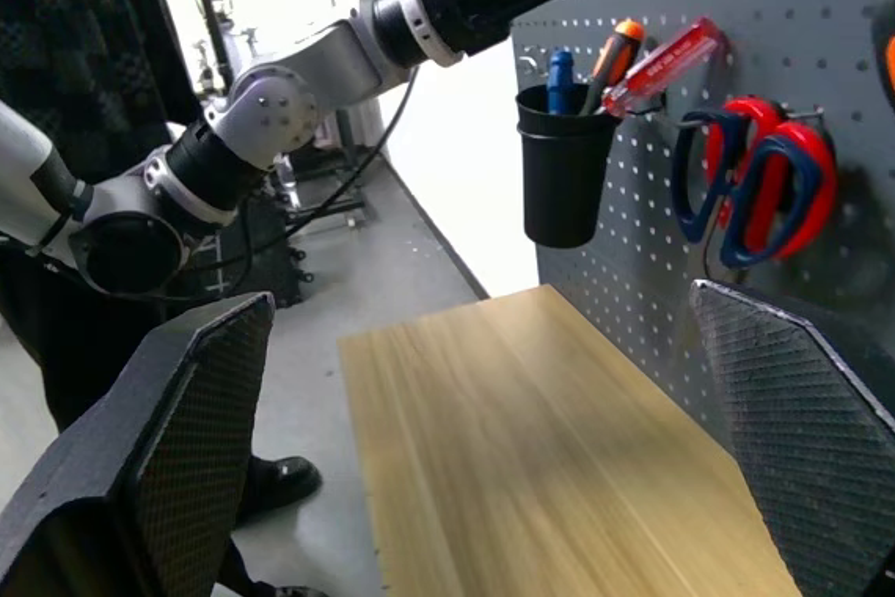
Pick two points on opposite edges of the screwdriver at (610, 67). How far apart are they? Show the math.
Actual size ≈ 7.1 cm
Edge pixels: (588, 113), (634, 22)
Size in pixels = √((634 − 588)² + (113 − 22)²) = 102 px
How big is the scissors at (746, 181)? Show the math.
Actual size ≈ 9.1 cm
Edge pixels: (673, 201), (834, 158)
Size in pixels = √((834 − 673)² + (201 − 158)²) = 167 px
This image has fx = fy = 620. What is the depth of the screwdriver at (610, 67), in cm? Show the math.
Depth = focal length × actual size / size in pixels = 620 × 7.1 / 102 = 43.2 cm
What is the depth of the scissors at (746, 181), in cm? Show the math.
Depth = focal length × actual size / size in pixels = 620 × 9.1 / 167 = 33.8 cm
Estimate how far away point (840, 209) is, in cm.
31.2
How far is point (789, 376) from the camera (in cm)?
7.7
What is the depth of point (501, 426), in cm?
57.4
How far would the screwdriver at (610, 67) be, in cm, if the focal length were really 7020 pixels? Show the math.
Depth = focal length × actual size / size in pixels = 7020 × 7.1 / 102 = 488.6 cm
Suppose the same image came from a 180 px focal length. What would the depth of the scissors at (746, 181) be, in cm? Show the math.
Depth = focal length × actual size / size in pixels = 180 × 9.1 / 167 = 9.8 cm
